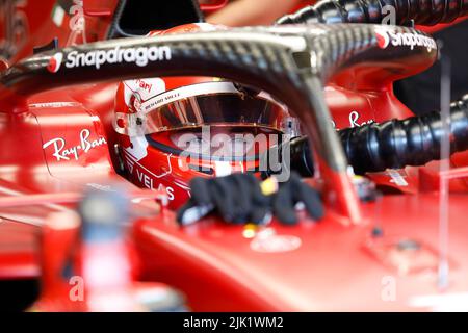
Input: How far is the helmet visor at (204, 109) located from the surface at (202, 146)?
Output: around 5.5 cm
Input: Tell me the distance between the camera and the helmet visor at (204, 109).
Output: around 141.8 cm
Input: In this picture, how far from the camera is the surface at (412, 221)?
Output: around 106.7 cm
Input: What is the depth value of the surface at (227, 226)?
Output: around 104.5 cm
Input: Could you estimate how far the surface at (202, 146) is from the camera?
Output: around 143.2 cm
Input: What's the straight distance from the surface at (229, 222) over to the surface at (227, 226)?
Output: around 0.5 cm
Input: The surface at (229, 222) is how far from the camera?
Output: around 104.4 cm
